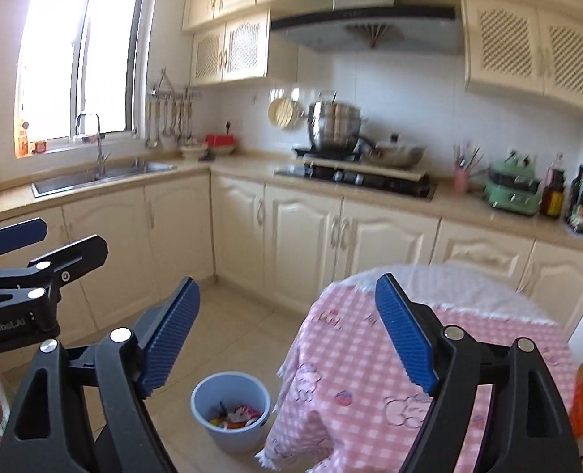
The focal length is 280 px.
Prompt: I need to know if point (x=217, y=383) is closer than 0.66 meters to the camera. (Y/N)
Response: N

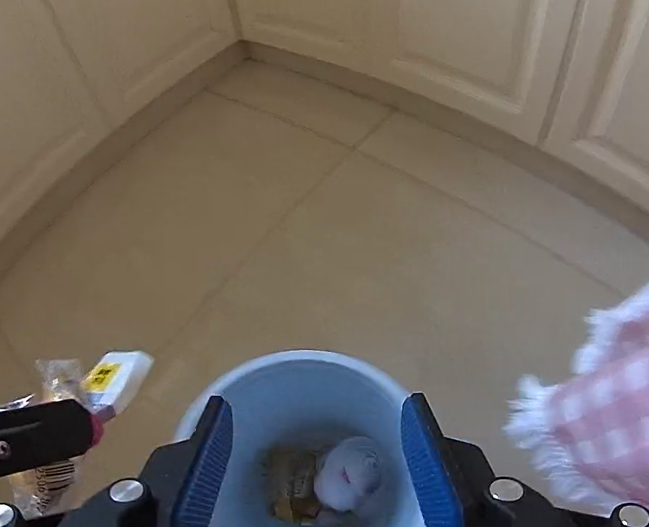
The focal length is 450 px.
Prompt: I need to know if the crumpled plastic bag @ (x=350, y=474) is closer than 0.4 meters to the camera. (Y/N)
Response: N

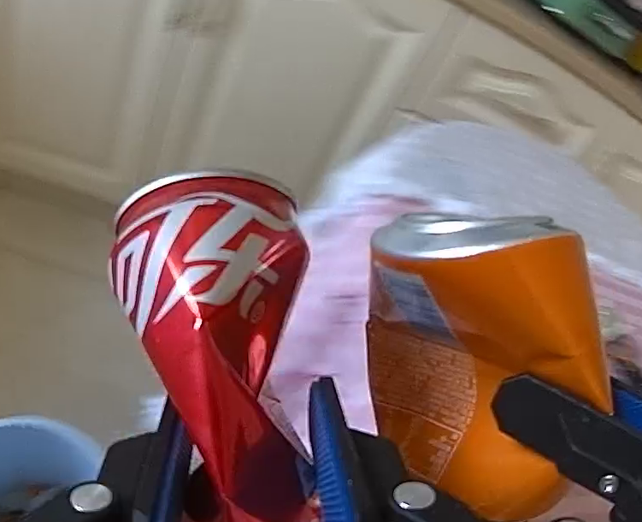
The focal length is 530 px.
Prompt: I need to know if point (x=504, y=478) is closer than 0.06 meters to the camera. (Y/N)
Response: N

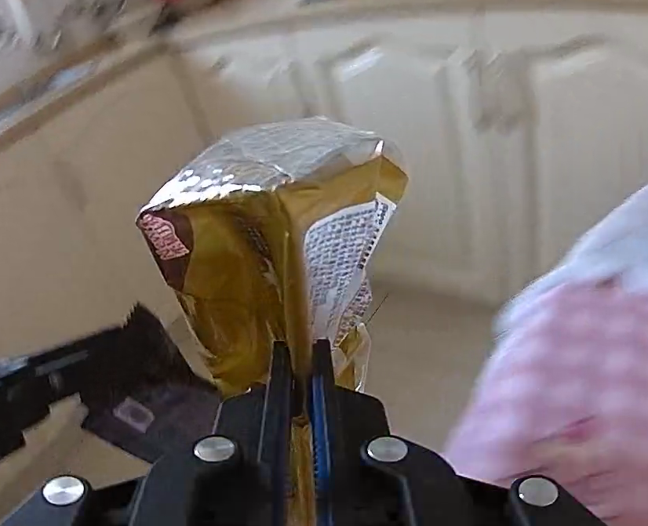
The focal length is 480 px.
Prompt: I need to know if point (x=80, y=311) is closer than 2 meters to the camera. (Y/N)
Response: Y

